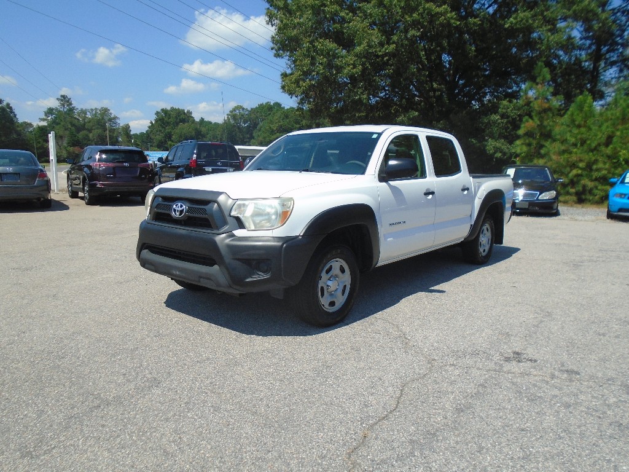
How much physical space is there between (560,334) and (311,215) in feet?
8.05

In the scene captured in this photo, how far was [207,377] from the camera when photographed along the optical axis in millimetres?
3496

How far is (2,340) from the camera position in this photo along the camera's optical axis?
13.6 ft

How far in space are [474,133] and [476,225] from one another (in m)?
20.0

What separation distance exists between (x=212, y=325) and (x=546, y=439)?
2.83m

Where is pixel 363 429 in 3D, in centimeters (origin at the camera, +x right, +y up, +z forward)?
(28, -110, 286)

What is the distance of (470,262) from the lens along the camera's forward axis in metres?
7.28

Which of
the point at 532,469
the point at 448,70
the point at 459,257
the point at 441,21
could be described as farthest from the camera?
the point at 448,70

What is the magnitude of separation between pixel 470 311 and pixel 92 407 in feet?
11.6

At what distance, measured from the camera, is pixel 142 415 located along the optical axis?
3.00 metres

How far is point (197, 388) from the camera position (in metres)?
3.33

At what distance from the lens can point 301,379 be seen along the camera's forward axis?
3473mm

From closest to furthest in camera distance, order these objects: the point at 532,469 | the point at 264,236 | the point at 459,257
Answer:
1. the point at 532,469
2. the point at 264,236
3. the point at 459,257

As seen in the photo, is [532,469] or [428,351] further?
[428,351]

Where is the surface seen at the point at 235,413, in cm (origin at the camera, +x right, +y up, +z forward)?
(-48, -107, 302)

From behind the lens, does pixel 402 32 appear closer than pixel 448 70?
Yes

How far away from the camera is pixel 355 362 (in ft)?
12.3

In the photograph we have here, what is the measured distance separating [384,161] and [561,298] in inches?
100

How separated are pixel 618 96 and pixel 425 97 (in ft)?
33.1

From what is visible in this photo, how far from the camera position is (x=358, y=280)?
471 centimetres

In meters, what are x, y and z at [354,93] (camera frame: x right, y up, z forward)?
(1.89, 6.80, 23.89)

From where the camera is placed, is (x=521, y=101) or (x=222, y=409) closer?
(x=222, y=409)

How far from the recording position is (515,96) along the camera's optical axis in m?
26.6
